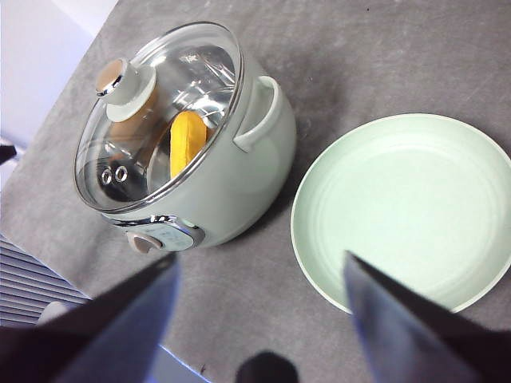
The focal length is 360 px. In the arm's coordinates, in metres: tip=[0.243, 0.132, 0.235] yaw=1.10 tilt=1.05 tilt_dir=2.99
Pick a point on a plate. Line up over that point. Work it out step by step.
Plate: pixel (407, 193)
Where the gripper would land: (387, 357)
Error right in the image ~ 0.048 m
Error up in the image ~ 0.138 m
Image right, in the arm's axes = (cos(yaw), sin(yaw)) = (cos(1.10), sin(1.10)) = (0.454, 0.891)
Image up, in the arm's axes = (-sin(yaw), cos(yaw)) = (-0.891, 0.454)
Move = error right * image right + error up * image up = 0.048 * (0.454, 0.891) + 0.138 * (-0.891, 0.454) = (-0.101, 0.105) m
Goal = tip + move = (0.243, 0.132) + (-0.101, 0.105) = (0.142, 0.237) m
Length of the move = sqrt((-0.101)**2 + 0.105**2) = 0.146 m
Lined up before moving (within 0.02 m)? 0.146 >= 0.02, so no
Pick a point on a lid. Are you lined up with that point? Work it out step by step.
Lid: pixel (188, 69)
Where the gripper would land: (387, 357)
Error right in the image ~ -0.157 m
Error up in the image ~ 0.320 m
Image right, in the arm's axes = (cos(yaw), sin(yaw)) = (cos(1.10), sin(1.10)) = (0.454, 0.891)
Image up, in the arm's axes = (-sin(yaw), cos(yaw)) = (-0.891, 0.454)
Move = error right * image right + error up * image up = -0.157 * (0.454, 0.891) + 0.320 * (-0.891, 0.454) = (-0.356, 0.005) m
Goal = tip + move = (0.243, 0.132) + (-0.356, 0.005) = (-0.113, 0.137) m
Length of the move = sqrt((-0.356)**2 + 0.005**2) = 0.356 m
Lined up (within 0.02 m)? 0.356 >= 0.02, so no
